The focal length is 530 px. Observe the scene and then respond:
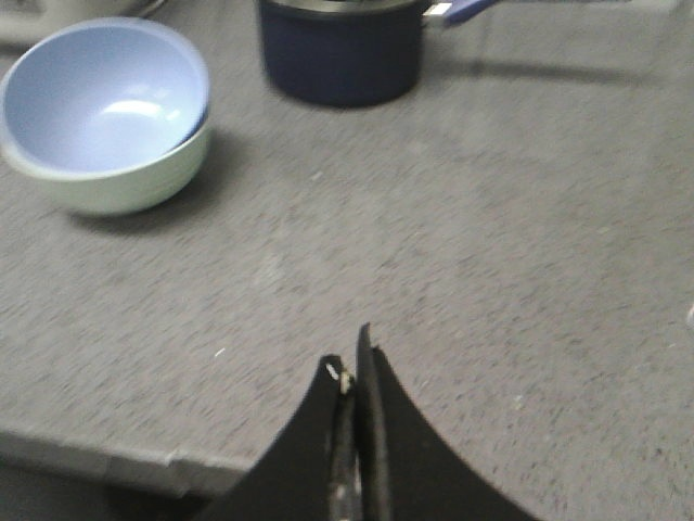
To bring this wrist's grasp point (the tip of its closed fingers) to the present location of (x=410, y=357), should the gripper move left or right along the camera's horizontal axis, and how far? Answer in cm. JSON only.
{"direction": "right", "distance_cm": 3.5}

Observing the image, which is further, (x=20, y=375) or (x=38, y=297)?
(x=38, y=297)

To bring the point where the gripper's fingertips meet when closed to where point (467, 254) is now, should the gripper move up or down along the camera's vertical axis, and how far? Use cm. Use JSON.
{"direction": "up", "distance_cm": 2.8}

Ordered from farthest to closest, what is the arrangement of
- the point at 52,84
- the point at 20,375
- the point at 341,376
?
the point at 52,84
the point at 20,375
the point at 341,376

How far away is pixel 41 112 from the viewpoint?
377mm

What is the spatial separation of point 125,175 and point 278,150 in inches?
5.75

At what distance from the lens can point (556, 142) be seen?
45.8cm

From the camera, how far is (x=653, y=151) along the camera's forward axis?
1.471 ft

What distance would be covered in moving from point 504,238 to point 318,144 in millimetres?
177

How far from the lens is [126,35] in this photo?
386 mm

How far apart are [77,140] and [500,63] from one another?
16.25 inches

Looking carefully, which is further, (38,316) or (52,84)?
(52,84)

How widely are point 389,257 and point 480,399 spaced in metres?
0.114

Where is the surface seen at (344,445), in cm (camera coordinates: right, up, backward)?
(0.0, -3.1, -8.4)

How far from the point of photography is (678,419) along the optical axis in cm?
27.4

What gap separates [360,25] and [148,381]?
12.35 inches

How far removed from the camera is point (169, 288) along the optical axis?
33.8 centimetres

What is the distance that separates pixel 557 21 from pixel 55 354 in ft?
2.071

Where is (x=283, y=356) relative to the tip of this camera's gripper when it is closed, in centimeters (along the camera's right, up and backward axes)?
(-3.7, -2.9, -18.5)

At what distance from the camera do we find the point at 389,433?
0.264 ft

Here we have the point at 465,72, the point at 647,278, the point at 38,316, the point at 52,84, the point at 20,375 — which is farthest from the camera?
the point at 465,72

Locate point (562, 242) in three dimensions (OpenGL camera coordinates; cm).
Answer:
(15.0, 0.4, -36.9)

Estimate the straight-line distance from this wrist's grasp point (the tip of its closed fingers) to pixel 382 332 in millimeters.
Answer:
198

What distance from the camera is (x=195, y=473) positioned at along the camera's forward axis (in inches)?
10.58

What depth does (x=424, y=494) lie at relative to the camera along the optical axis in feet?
0.214

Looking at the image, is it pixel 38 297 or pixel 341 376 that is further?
pixel 38 297

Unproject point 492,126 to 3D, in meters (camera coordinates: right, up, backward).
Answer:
(0.132, 0.108, -0.476)
